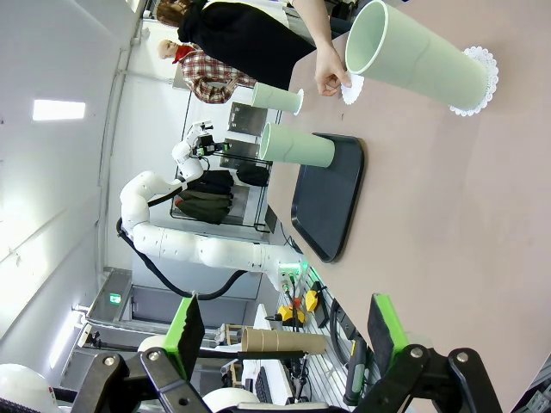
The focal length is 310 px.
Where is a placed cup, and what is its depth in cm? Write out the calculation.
Position in the image: (284, 144)
Edge pixels: (261, 140), (334, 149)
Apparent size = sqrt((334 - 261)**2 + (149 - 140)**2) = 74 px
True size ~ 16.8 cm
Depth = focal length * true size / apparent size = 310 * 16.8 / 74 = 70.4 cm
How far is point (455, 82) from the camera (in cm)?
27.5
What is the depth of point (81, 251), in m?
3.586
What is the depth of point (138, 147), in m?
4.140
